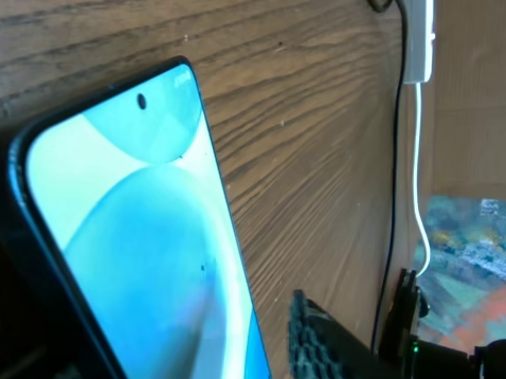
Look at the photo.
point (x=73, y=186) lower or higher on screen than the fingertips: Higher
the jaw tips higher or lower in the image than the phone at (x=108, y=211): Lower
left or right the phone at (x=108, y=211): Left
